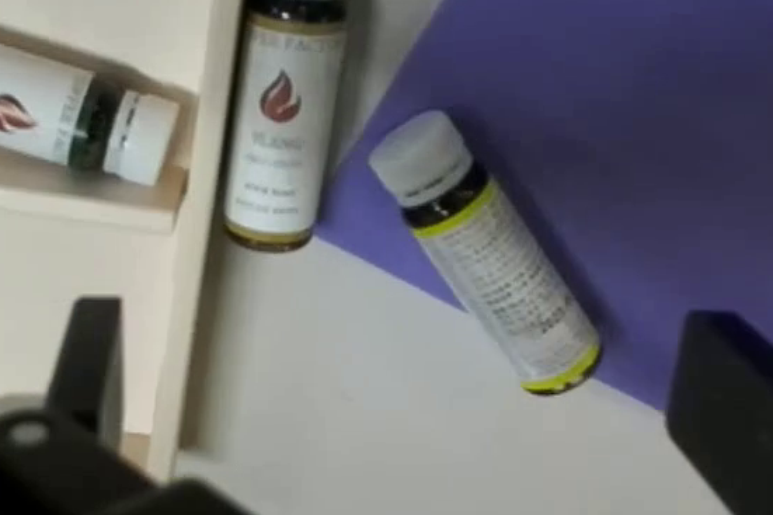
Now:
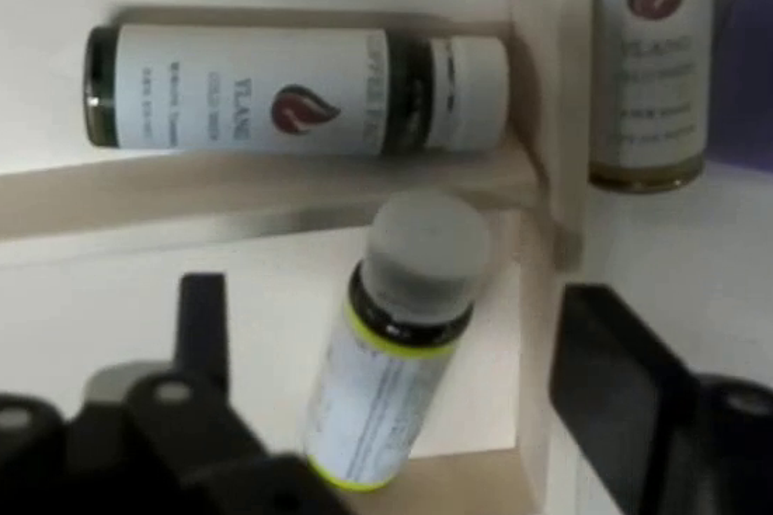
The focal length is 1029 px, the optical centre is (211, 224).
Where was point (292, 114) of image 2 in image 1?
[2, 115]
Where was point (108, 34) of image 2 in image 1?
out of view
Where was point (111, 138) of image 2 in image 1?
out of view
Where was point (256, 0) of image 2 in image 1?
[12, 26]
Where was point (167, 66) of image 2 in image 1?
out of view
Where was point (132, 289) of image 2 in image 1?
out of view
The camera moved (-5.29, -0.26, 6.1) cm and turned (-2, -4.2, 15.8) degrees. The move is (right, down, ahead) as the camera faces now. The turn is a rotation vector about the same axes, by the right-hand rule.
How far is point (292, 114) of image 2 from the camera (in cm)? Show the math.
Same point in image 1: (2, 115)
Lens distortion: small
With the camera's turn undone = (2, 115) rotated by (2, 4.2, -15.8) degrees = (52, 131)
Shift in x = 52 − 292 = -240 px
Pixels from centre = 52 − 211 = -159 px
Depth = (focal length × move right − pixels from centre × move ahead) / shift = (1029 × (-5.29) − (-159) × 6.1) / (-240) = (-5443.41 − (-969.9)) / (-240) = -4473.51 / (-240) = 18.6 cm
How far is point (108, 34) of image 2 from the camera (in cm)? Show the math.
Same point in image 1: out of view, so can't triangulate
Estimated depth ≈ 19.1 cm
